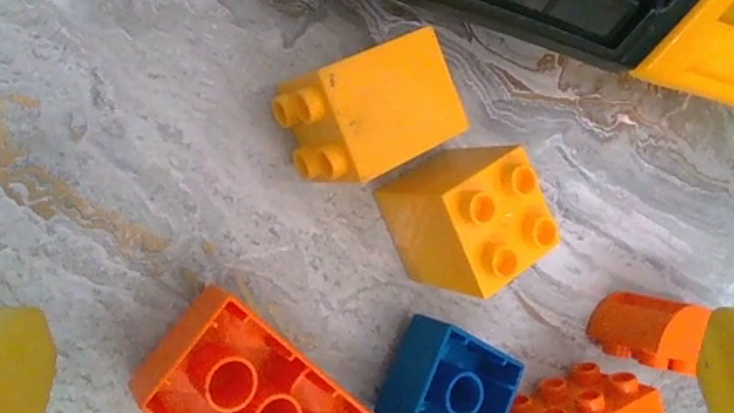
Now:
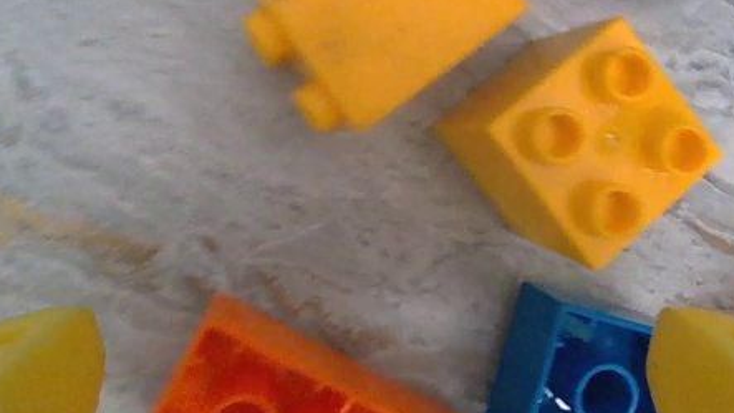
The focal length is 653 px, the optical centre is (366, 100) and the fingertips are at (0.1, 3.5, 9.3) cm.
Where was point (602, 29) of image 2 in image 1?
[509, 149]
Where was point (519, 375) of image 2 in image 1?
[410, 374]
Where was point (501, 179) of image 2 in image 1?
[427, 234]
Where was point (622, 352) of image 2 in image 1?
[474, 367]
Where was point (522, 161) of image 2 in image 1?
[458, 219]
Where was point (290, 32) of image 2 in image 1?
[333, 108]
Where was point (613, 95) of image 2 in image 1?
[514, 191]
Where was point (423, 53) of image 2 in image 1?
[406, 142]
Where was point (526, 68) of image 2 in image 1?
[441, 166]
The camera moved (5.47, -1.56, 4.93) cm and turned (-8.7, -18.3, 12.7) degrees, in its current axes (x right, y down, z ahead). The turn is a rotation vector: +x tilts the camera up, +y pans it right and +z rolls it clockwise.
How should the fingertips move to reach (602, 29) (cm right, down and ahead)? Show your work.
Same point in image 1: (509, 149)
Lens distortion: small
With the camera's turn undone = (509, 149) rotated by (8.7, 18.3, -12.7) degrees = (750, -13)
Disparity in x = 750 - 602 = 148 px
Pixels from centre = 750 - 366 = 384 px
Depth = (focal length · move right - pixels from centre · move ahead) / disparity = (653 · 5.47 - 384 · 4.93) / 148 = (3571.91 - 1893.12) / 148 = 1678.79 / 148 = 11.3 cm
Right of the camera = (x - centre x) · depth / focal length = (602 - 366) · 11.3 / 653 = 4.1 cm
Down from the camera = (y - centre y) · depth / focal length = (29 - 100) · 11.3 / 653 = -1.2 cm
Offset = (right, down, depth) - fingertips = (4.1, -1.2, 11.3) - (0.1, 3.5, 9.3) = (4.0, -4.7, 2.0) cm
Between the fingers? no
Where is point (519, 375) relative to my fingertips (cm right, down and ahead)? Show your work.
Same point in image 1: (410, 374)
Lens distortion: small
With the camera's turn undone = (410, 374) rotated by (8.7, 18.3, -12.7) degrees = (675, 242)
Disparity in x = 675 - 519 = 156 px
Pixels from centre = 675 - 366 = 309 px
Depth = (focal length · move right - pixels from centre · move ahead) / disparity = (653 · 5.47 - 309 · 4.93) / 156 = (3571.91 - 1523.37) / 156 = 2048.54 / 156 = 13.1 cm
Right of the camera = (x - centre x) · depth / focal length = (519 - 366) · 13.1 / 653 = 3.1 cm
Down from the camera = (y - centre y) · depth / focal length = (375 - 100) · 13.1 / 653 = 5.5 cm
Offset = (right, down, depth) - fingertips = (3.1, 5.5, 13.1) - (0.1, 3.5, 9.3) = (3.0, 2.0, 3.8) cm
Between the fingers? no
